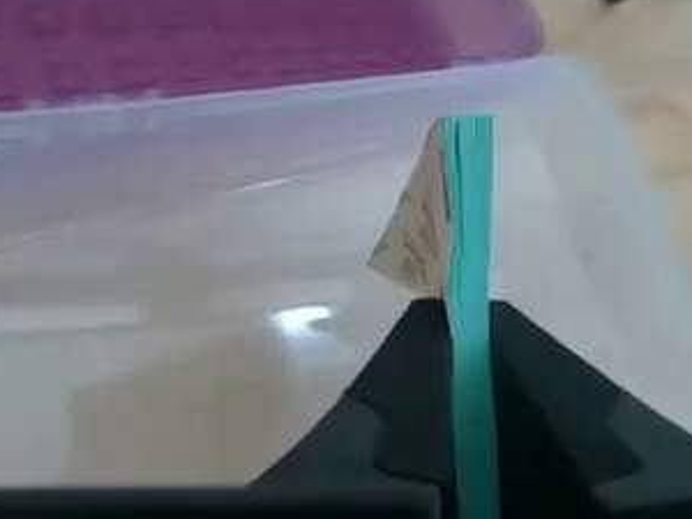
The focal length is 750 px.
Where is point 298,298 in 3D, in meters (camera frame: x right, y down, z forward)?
(-0.012, 0.010, 0.194)

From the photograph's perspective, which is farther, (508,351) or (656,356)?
(656,356)

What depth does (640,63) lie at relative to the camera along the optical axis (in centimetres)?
36.0

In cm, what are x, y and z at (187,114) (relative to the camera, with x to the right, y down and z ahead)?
(-3.2, -3.0, 15.4)

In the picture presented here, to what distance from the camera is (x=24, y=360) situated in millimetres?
157

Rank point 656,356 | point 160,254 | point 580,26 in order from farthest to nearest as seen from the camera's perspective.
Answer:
point 580,26 > point 656,356 > point 160,254

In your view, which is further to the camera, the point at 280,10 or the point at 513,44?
the point at 513,44

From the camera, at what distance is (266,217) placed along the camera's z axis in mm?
197

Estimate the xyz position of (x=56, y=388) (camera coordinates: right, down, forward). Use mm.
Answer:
(-59, 26, 159)

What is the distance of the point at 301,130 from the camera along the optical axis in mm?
186

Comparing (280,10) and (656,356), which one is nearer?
(280,10)

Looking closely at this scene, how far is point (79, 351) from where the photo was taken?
0.163 metres

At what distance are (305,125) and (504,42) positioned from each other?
0.480 feet

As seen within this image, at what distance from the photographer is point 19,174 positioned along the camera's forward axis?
14.9 centimetres

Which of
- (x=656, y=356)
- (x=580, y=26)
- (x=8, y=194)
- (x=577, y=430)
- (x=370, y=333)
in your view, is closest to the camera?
(x=577, y=430)

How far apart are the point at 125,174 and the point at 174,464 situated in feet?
0.208

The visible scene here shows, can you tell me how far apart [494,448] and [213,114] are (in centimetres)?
10.0

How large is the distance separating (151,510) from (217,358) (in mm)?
143

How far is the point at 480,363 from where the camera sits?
0.293 feet

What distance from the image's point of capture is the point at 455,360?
0.286 feet

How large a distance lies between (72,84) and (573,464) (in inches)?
6.25

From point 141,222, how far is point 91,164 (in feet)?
0.079

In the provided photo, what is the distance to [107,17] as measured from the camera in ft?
0.641
